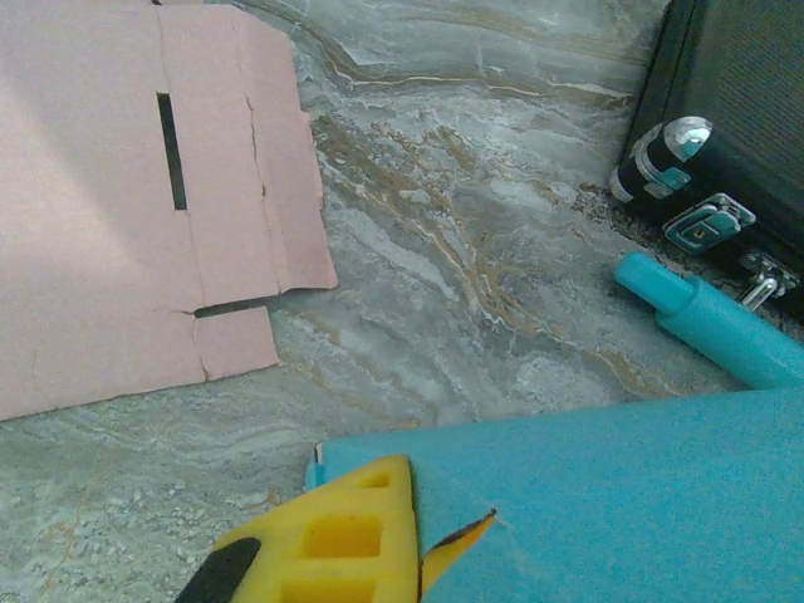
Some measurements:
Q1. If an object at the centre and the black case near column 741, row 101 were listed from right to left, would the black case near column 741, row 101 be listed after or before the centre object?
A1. Before

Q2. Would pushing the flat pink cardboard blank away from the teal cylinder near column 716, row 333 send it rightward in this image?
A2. No

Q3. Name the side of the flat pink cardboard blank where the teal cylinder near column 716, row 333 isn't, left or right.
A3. Left

